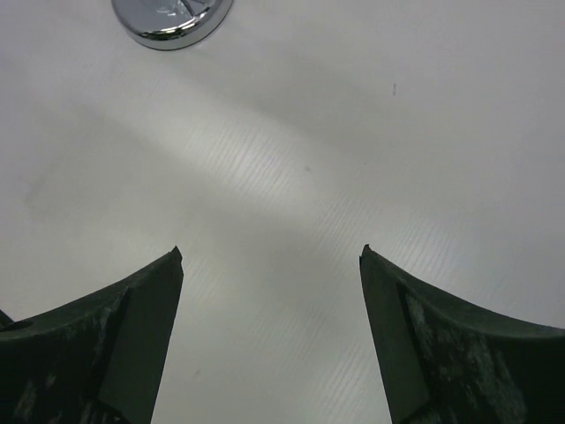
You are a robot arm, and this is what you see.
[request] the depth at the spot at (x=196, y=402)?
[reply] Looks like 34.5 centimeters.
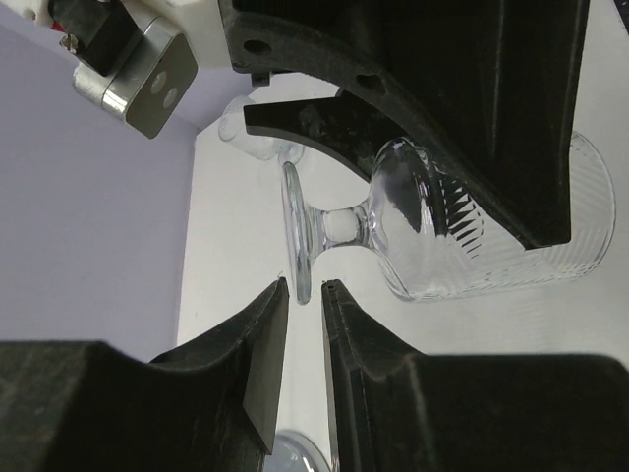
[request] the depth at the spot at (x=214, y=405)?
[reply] Looks like 6.3 centimeters.
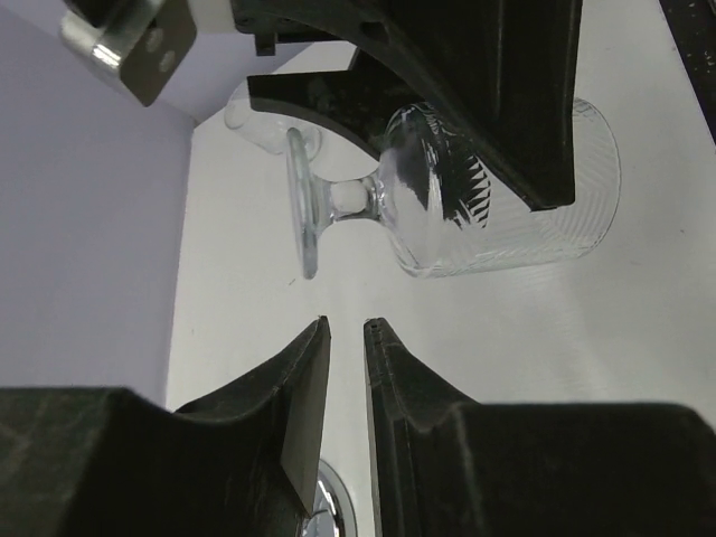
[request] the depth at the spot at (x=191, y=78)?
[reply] Looks like 75.4 centimeters.
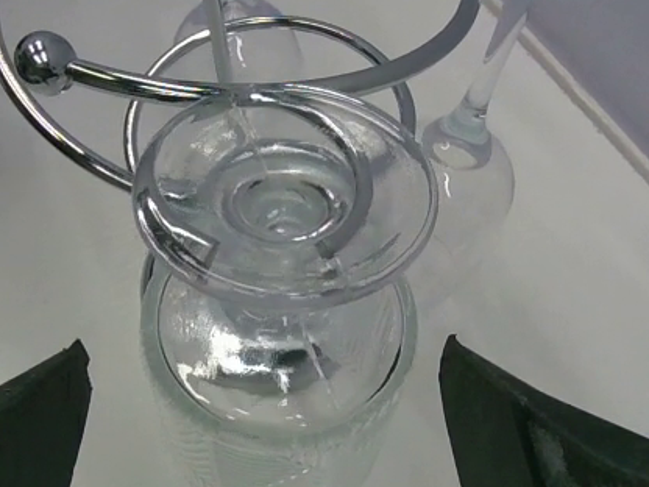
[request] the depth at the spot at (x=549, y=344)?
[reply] Looks like 37.9 centimeters.
